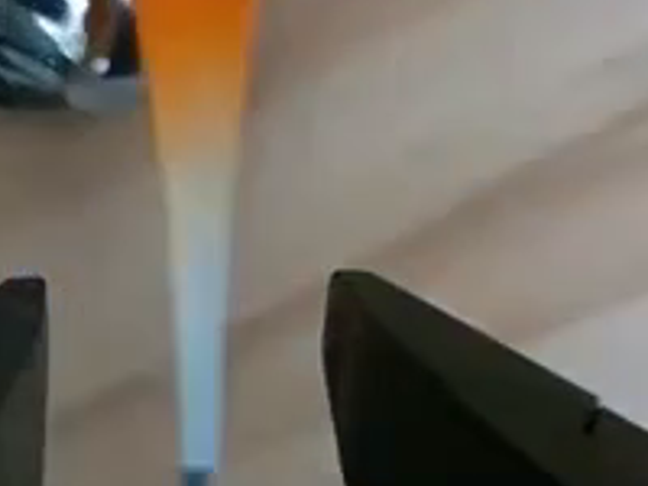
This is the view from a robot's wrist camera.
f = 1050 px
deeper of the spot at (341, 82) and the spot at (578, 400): the spot at (341, 82)
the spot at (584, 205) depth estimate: 15.6 centimeters
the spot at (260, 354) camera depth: 15.7 centimeters
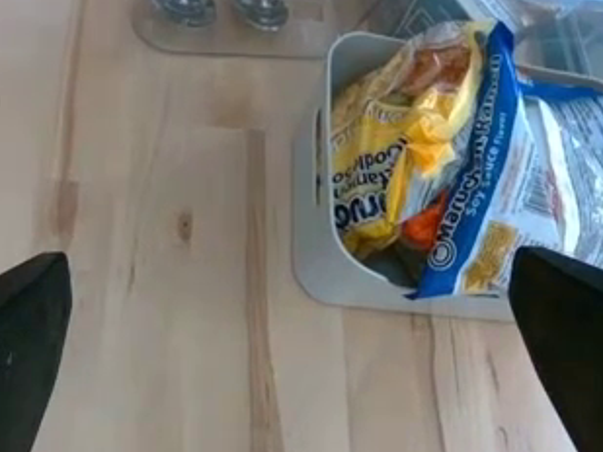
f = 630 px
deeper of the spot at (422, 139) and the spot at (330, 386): the spot at (330, 386)
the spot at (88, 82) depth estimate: 37.1 centimeters
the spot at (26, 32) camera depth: 36.8 centimeters
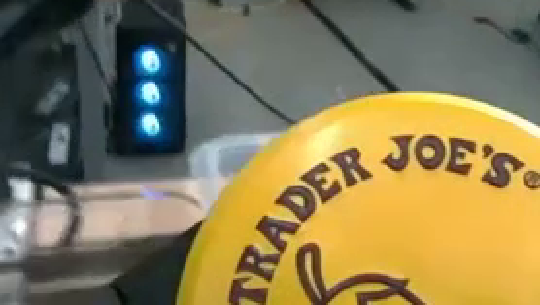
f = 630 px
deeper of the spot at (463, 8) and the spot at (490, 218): the spot at (463, 8)
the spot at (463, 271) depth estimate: 5.9 centimeters
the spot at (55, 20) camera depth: 56.6 centimeters
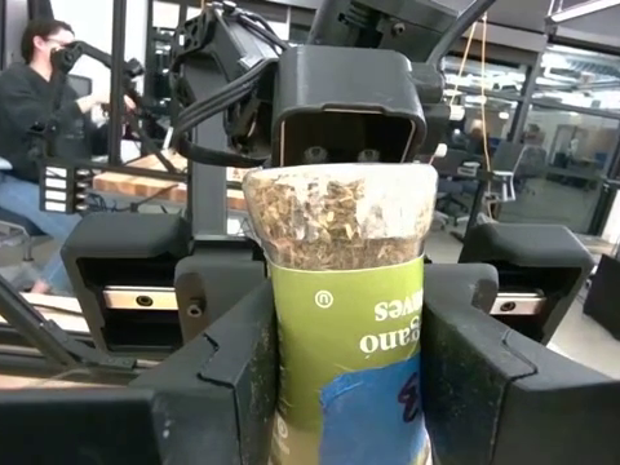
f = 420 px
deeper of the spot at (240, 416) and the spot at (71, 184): the spot at (71, 184)
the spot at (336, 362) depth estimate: 8.2 centimeters
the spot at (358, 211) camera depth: 7.7 centimeters
